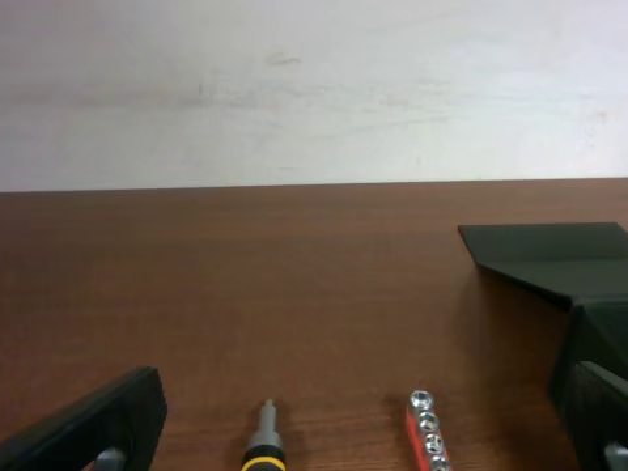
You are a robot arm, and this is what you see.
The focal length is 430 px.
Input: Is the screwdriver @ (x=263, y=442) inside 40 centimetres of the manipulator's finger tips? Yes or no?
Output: Yes.
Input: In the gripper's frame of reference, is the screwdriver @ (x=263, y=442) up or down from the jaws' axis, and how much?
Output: Down by 14.4 centimetres.
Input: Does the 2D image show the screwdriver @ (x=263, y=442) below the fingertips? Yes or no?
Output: Yes.
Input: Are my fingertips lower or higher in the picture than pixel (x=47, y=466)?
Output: Higher.
